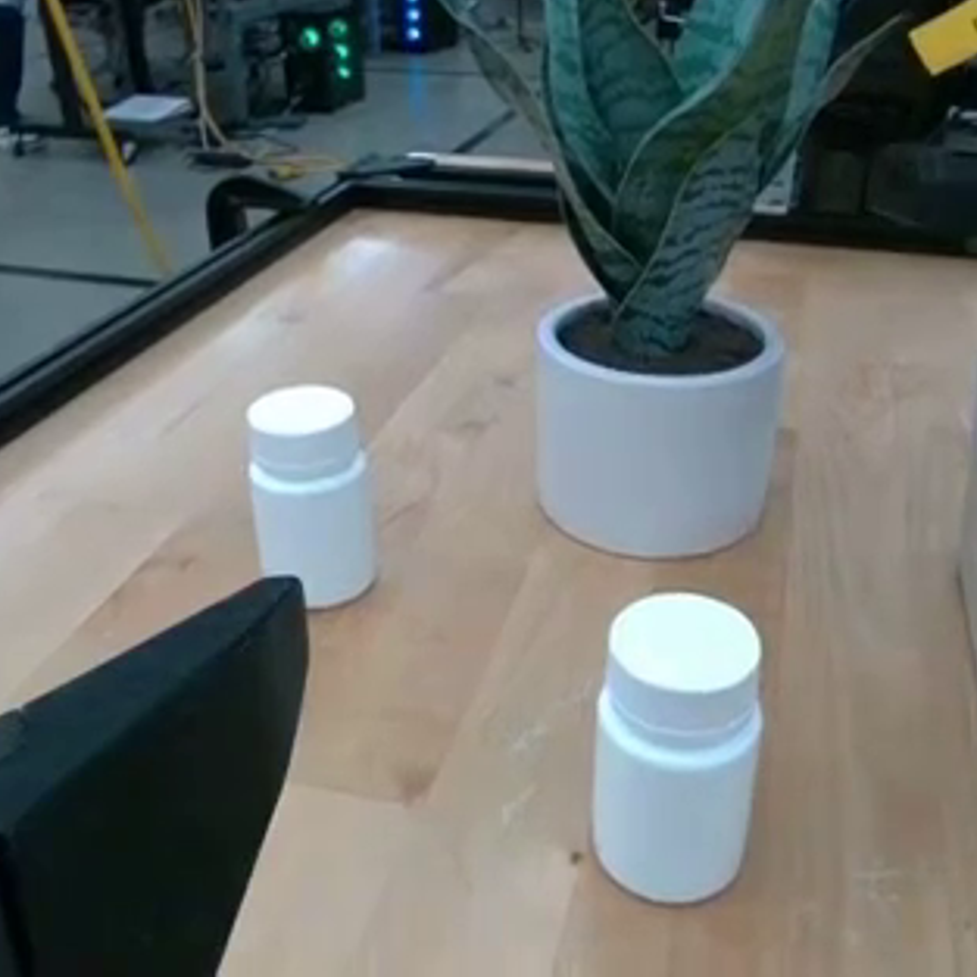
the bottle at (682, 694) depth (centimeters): 23
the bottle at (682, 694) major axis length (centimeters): 8
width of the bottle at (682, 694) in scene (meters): 0.04
